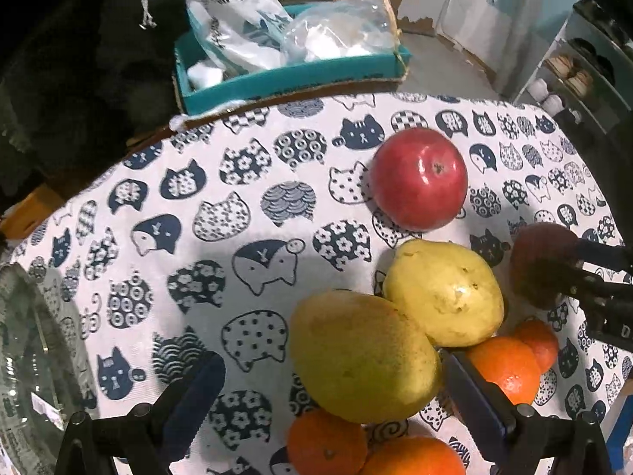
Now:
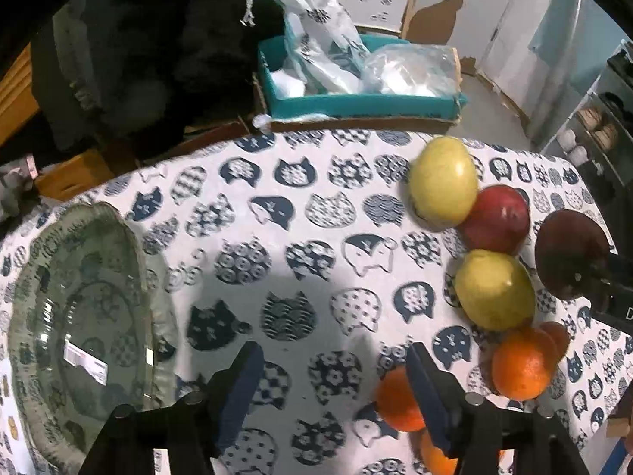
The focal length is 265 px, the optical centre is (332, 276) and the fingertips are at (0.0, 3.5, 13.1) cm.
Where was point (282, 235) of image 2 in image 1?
[166, 262]
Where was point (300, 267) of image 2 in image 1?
[185, 298]
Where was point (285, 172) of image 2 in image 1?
[172, 183]
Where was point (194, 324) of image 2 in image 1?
[101, 373]
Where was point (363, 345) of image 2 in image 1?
[270, 380]
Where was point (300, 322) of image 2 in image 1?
[191, 362]
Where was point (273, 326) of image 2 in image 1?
[164, 369]
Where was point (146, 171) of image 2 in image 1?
[58, 213]
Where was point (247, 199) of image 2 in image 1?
[130, 228]
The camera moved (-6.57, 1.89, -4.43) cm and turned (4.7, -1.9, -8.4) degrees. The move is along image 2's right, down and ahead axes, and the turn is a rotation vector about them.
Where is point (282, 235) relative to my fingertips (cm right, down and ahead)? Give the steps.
In image 1: (166, 262)
Lens distortion: too large to triangulate
Estimated depth: about 20.1 cm
Right of the camera = (x - centre x) * depth / focal length = (282 - 332) * 20.1 / 265 = -3.8 cm
Down from the camera = (y - centre y) * depth / focal length = (235 - 276) * 20.1 / 265 = -3.1 cm
From the fingertips = (right, down, depth) - fingertips = (-3.8, -3.1, 20.1) - (0.0, 3.5, 13.1) = (-3.8, -6.6, 7.0) cm
Between the fingers? no
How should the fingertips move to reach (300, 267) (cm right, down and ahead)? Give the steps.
In image 1: (185, 298)
Lens distortion: too large to triangulate
Estimated depth: about 19.4 cm
Right of the camera = (x - centre x) * depth / focal length = (300 - 332) * 19.4 / 265 = -2.3 cm
Down from the camera = (y - centre y) * depth / focal length = (267 - 276) * 19.4 / 265 = -0.7 cm
From the fingertips = (right, down, depth) - fingertips = (-2.3, -0.7, 19.4) - (0.0, 3.5, 13.1) = (-2.3, -4.2, 6.3) cm
Between the fingers? no
